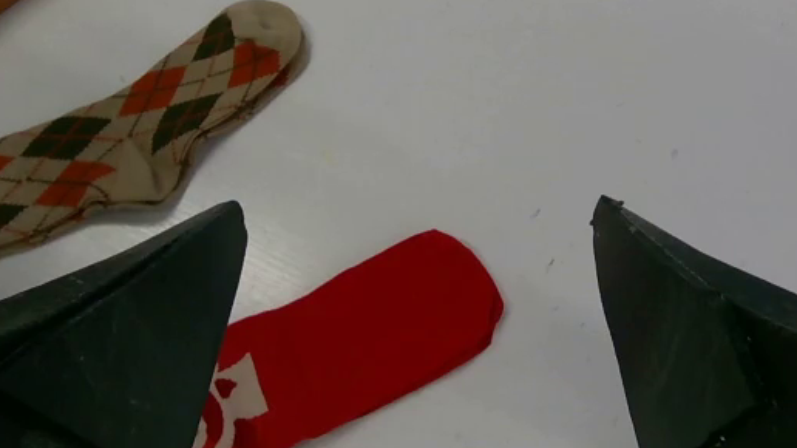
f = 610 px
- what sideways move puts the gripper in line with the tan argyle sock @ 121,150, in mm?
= left 210
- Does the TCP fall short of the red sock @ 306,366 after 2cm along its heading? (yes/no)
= Yes.
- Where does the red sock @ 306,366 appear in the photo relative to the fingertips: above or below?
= Below.
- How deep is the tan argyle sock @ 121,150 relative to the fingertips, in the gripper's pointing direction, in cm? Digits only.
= 17.3
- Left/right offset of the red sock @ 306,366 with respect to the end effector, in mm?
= left 73
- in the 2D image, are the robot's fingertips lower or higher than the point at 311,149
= Lower.
